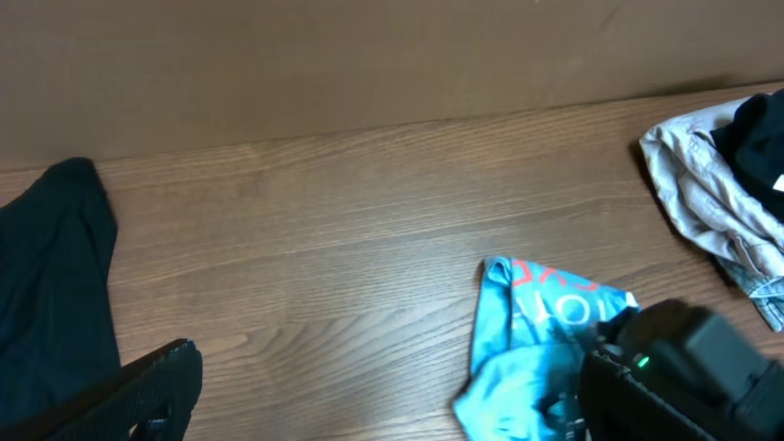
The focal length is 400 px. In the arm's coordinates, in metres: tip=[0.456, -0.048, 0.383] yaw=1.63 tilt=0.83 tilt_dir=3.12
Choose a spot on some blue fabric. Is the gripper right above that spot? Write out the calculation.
Blue fabric: pixel (540, 308)
Going straight down, the gripper lands at: (361, 371)
Gap right in the picture: about 0.210 m
Gap up in the picture: about 0.071 m
Picture right, in the arm's axes = (cos(yaw), sin(yaw)) = (cos(1.63), sin(1.63)) = (-0.059, 0.998)
Picture up, in the arm's axes = (-sin(yaw), cos(yaw)) = (-0.998, -0.059)
Move = gap right * picture right + gap up * picture up = 0.210 * (-0.059, 0.998) + 0.071 * (-0.998, -0.059) = (-0.083, 0.205) m
Goal = tip + move = (0.456, -0.048) + (-0.083, 0.205) = (0.373, 0.157) m
Distance to move = sqrt((-0.083)^2 + 0.205^2) = 0.221 m
Lined up (within 0.02 m)? 0.221 >= 0.02, so no
